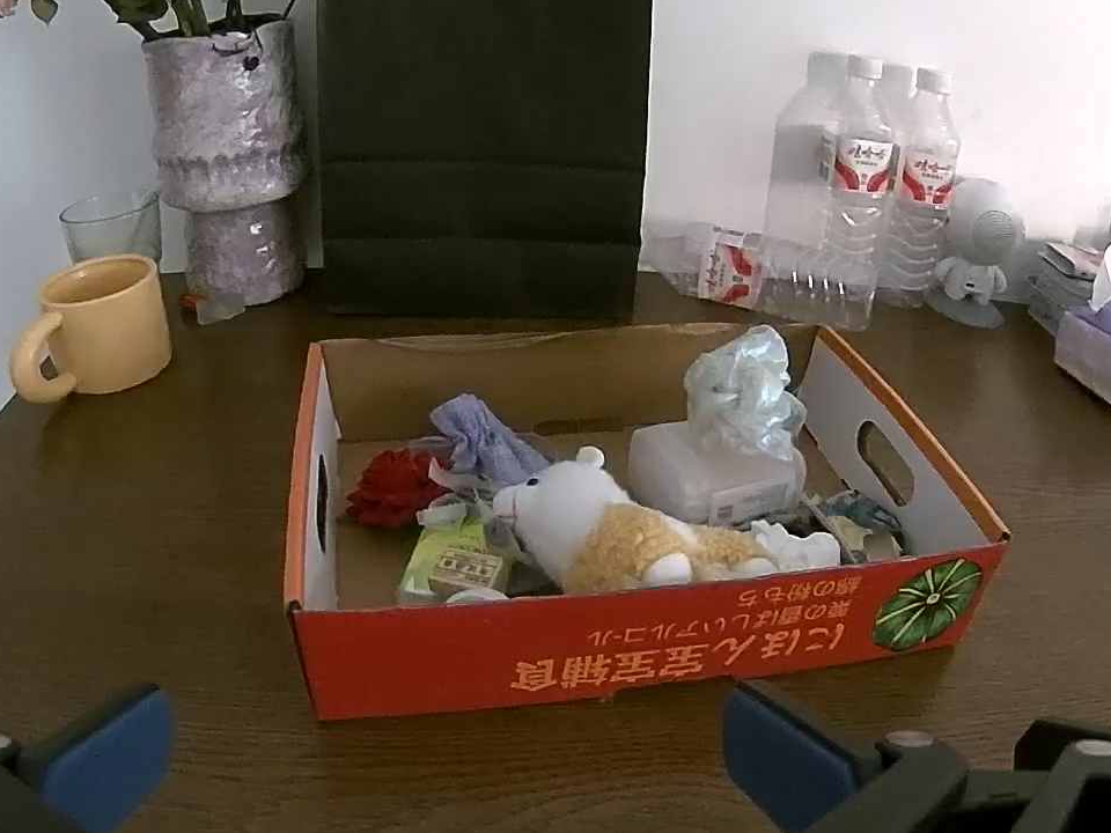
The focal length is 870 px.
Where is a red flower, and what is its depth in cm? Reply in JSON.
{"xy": [395, 487], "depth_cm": 45.5}
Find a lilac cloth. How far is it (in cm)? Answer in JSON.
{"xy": [485, 440], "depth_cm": 49.8}
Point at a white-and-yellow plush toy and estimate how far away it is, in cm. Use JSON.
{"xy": [574, 518], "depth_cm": 38.3}
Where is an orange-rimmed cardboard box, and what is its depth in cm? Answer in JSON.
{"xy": [375, 654], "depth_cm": 34.0}
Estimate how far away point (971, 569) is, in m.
0.353
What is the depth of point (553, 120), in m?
0.615
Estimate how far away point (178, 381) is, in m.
0.630
